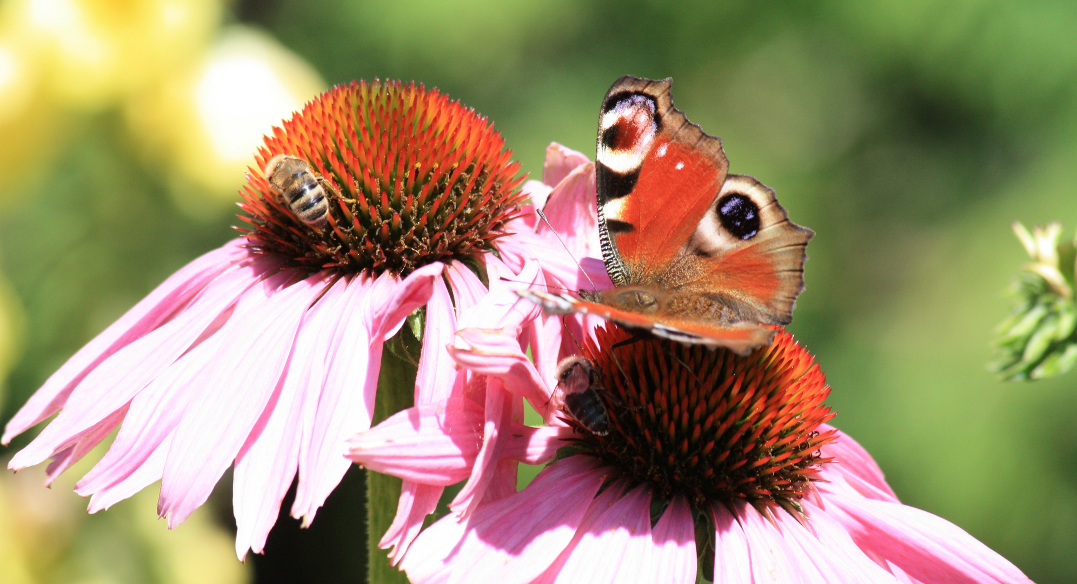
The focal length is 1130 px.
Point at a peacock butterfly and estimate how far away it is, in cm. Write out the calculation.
Position in the image: (684, 231)
Edge pixels: (606, 93), (751, 349)
Size in pixels = sqrt((751 - 606)**2 + (349 - 93)**2) = 294 px
Actual size ~ 3.8 cm
Distance from the camera = focal length * actual size / size in pixels = 1130 * 3.8 / 294 = 14.6 cm
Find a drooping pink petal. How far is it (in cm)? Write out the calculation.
Position in the image: (432, 391)
Edge pixels: (396, 564), (458, 262)
Size in pixels = sqrt((458 - 396)**2 + (564 - 262)**2) = 308 px
Actual size ~ 3.4 cm
Distance from the camera = focal length * actual size / size in pixels = 1130 * 3.4 / 308 = 12.5 cm
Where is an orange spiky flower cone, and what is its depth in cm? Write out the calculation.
Position in the image: (387, 180)
Edge pixels: (243, 195), (518, 169)
Size in pixels = sqrt((518 - 243)**2 + (195 - 169)**2) = 276 px
Actual size ~ 3.5 cm
Distance from the camera = focal length * actual size / size in pixels = 1130 * 3.5 / 276 = 14.3 cm
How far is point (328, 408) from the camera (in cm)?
12.3
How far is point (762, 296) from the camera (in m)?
0.142
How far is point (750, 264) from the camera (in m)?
0.146
